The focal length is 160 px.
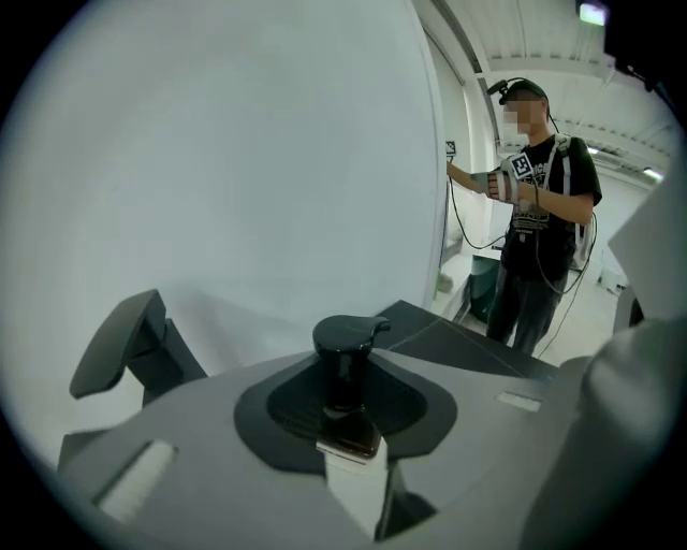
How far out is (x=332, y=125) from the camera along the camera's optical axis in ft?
0.593

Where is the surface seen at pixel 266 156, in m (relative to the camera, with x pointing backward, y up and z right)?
(-0.146, 0.131, -0.087)

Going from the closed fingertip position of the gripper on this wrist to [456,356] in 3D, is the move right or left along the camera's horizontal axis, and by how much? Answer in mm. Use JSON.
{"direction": "right", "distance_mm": 177}

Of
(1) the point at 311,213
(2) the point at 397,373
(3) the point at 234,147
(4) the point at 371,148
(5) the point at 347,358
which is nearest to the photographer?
(2) the point at 397,373

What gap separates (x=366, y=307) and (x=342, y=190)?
224 mm

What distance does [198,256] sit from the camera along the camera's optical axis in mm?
129

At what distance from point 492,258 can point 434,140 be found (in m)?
1.126

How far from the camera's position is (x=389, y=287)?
36.6cm

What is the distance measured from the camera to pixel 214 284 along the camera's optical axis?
0.477ft

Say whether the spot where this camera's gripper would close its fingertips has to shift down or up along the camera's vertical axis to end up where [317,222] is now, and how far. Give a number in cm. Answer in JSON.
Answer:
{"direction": "up", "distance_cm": 12.3}

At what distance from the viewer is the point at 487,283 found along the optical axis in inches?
43.27

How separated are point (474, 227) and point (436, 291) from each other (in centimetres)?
140.7

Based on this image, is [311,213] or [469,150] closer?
[311,213]

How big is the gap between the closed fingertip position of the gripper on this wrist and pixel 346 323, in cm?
2.0

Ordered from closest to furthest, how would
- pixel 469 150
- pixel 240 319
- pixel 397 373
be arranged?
pixel 397 373
pixel 240 319
pixel 469 150

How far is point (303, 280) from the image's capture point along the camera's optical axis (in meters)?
0.219

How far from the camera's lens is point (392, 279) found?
36.8 centimetres

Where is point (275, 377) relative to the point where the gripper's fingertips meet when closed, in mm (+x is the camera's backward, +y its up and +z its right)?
(41, 2, -43)

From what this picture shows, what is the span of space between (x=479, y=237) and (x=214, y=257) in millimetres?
2418

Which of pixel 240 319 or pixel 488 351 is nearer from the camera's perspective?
pixel 240 319

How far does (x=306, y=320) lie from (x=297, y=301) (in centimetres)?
3.7

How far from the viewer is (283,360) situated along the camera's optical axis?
8.9 cm

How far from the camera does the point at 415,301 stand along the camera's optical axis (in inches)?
19.65

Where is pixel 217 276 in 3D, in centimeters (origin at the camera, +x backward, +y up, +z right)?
(-14.7, -0.3, -13.6)

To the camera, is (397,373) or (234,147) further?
(234,147)

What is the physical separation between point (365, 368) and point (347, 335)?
0.025 meters

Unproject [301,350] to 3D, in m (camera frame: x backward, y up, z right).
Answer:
(-0.243, -0.124, -0.071)
